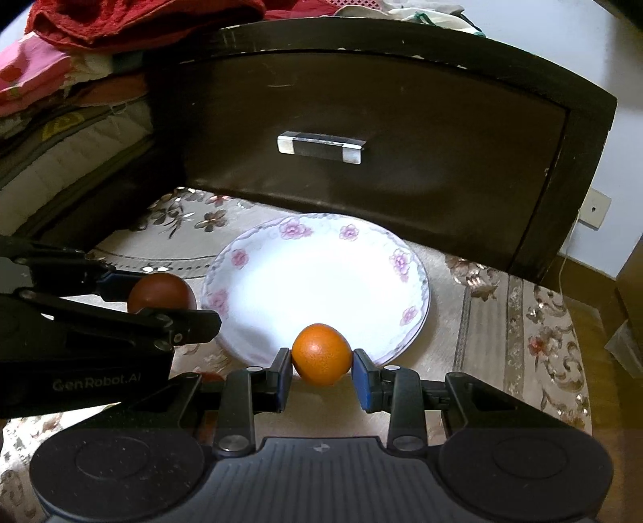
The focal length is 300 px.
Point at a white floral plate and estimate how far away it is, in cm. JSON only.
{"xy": [338, 271], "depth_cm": 27.0}
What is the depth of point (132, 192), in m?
0.355
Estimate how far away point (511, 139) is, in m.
0.199
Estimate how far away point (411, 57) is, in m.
0.188
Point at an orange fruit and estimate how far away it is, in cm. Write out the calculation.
Location: (322, 355)
Endpoints: (299, 334), (341, 376)
Size in the image = √((341 - 299)² + (376 - 334)²) = 59 px
True size ≈ 2.7 cm
Distance = focal length · true size / size in the image = 300 · 2.7 / 59 = 13.7 cm
